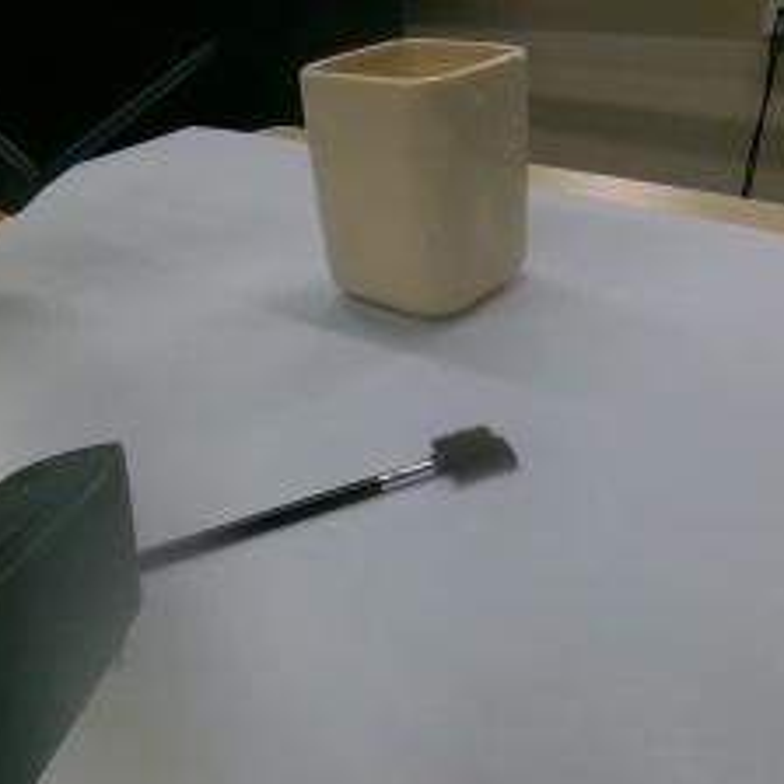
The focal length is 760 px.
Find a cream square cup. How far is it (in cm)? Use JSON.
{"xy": [414, 103], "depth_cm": 30.2}
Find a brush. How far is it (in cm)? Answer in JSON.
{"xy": [474, 453], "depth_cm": 27.8}
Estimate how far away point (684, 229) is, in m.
0.44
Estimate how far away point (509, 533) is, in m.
0.25
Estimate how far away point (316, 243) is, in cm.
45.8
